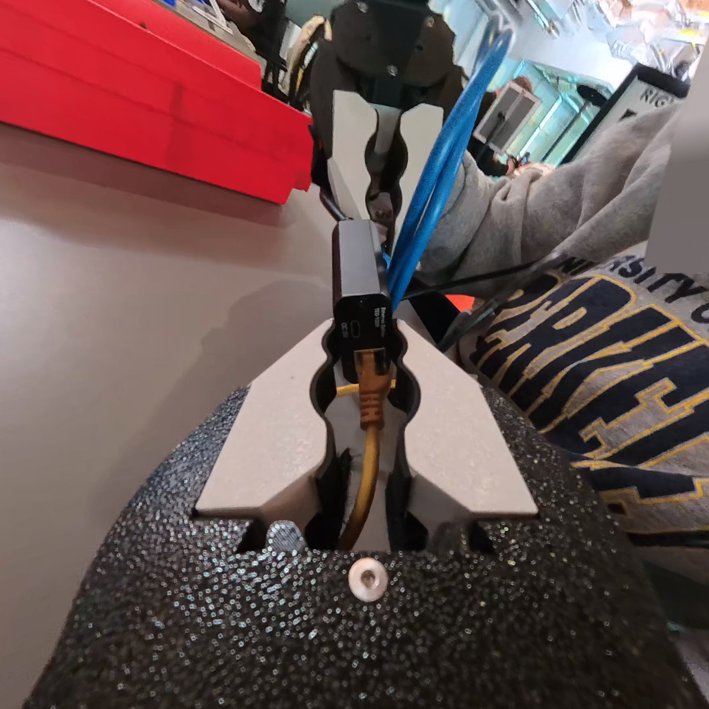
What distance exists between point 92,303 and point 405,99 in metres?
0.221

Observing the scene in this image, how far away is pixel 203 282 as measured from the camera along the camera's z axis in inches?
9.56

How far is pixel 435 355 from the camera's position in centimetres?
10.8

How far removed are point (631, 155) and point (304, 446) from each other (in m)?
0.407

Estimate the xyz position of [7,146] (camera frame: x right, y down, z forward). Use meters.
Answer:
(-0.255, -0.153, 0.246)

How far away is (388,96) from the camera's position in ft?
0.647

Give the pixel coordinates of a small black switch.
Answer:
(356, 271)

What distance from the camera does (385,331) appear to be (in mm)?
122

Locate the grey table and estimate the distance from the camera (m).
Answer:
[105,304], 0.190 m

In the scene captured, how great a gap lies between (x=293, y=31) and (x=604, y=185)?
174.51 inches

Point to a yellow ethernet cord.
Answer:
(371, 391)

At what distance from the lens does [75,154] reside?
0.279 meters

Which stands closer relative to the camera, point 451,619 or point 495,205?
point 451,619

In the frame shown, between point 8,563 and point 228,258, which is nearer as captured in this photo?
point 8,563

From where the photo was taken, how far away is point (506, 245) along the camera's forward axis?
0.383 meters

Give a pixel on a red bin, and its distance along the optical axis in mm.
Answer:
(126, 96), 275 mm

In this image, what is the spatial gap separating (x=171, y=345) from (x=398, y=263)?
0.140 m

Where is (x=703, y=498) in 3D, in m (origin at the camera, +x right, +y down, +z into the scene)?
(0.189, 0.078, 0.169)

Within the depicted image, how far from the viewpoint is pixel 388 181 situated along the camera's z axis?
0.233m

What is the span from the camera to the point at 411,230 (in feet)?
0.438

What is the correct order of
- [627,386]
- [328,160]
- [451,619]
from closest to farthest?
[451,619], [328,160], [627,386]
